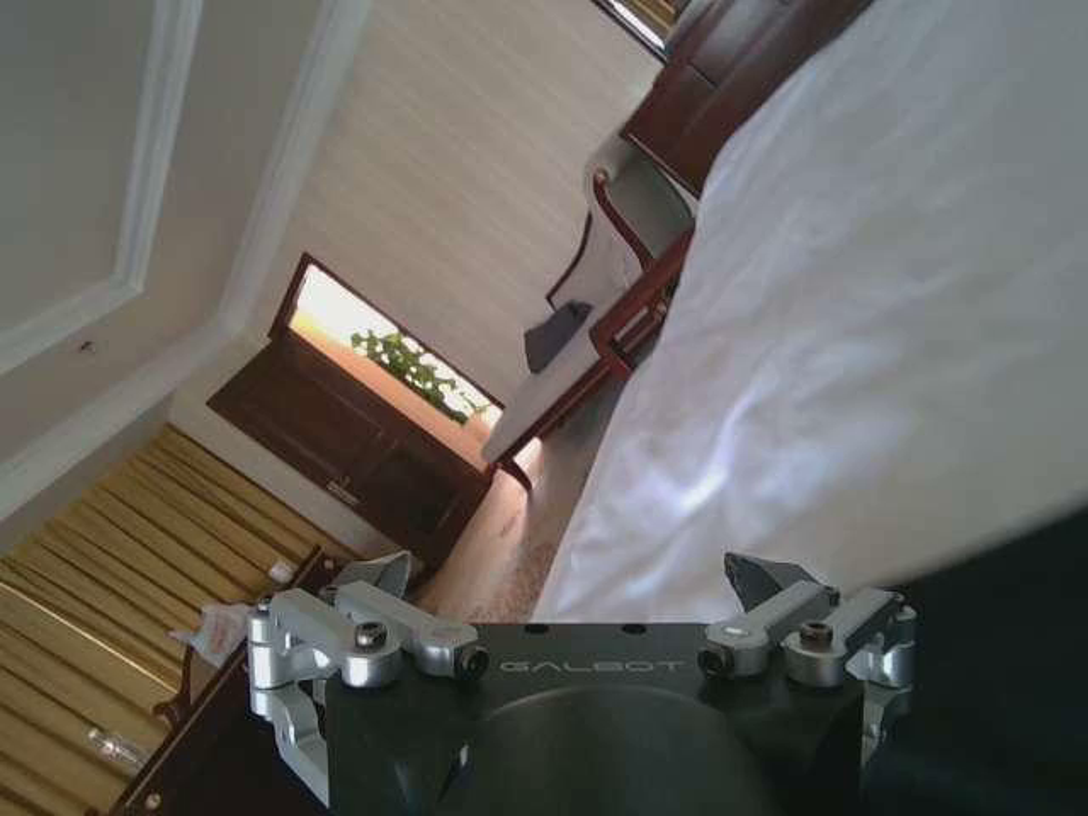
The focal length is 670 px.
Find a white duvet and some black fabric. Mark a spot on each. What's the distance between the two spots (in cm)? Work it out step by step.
White duvet: at (855, 407), depth ≈ 36.1 cm
Black fabric: at (546, 339), depth ≈ 375.9 cm
Gap in the image plane ≈ 42.8 cm
Depth gap = 375.9 − 36.1 = 339.8 cm
Straight-line distance = √(gap in the image plane² + depth gap²) = √(42.8² + 339.8²) = 342.5 cm
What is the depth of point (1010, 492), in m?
0.254
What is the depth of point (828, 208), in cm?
60.2
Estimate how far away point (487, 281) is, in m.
4.050
